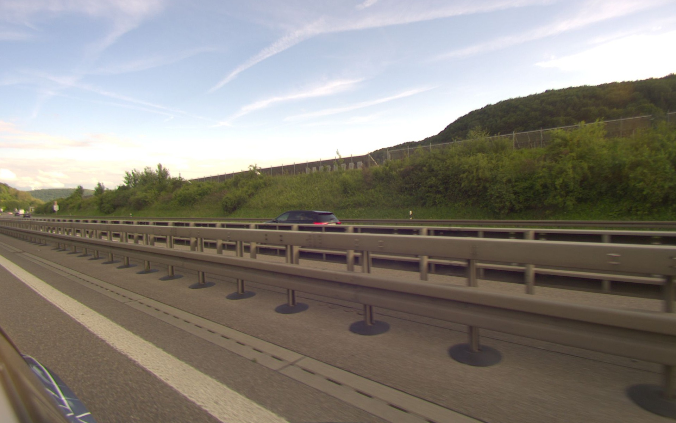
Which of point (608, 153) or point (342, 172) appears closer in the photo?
point (608, 153)

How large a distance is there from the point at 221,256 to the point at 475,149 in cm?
2372

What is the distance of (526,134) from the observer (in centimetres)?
3065

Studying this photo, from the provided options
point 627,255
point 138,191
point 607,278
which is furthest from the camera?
point 138,191

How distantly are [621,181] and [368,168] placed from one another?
75.7ft

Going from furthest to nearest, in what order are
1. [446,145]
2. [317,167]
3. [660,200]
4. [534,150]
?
[317,167] > [446,145] > [534,150] > [660,200]

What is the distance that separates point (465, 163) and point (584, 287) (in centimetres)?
2371

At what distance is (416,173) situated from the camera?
30.1 metres

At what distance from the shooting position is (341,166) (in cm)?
4500

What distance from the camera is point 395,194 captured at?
102 ft

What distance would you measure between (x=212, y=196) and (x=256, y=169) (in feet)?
29.0

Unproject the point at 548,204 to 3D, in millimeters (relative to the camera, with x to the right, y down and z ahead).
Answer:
(13498, -330, 21960)

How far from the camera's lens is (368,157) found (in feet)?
138

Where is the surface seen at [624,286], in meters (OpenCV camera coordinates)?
(3.03, 0.77, 3.65)

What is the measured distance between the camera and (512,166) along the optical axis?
24594 mm

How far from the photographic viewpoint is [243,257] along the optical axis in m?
11.0

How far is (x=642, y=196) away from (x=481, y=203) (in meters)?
8.99

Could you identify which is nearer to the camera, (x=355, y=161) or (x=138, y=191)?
(x=355, y=161)

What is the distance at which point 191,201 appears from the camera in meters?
56.4

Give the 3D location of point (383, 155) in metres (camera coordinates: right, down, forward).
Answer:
(5.56, -5.89, 38.63)

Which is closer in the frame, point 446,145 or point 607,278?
point 607,278

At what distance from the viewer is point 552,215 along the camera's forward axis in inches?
877

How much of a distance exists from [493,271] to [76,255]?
14.2 metres
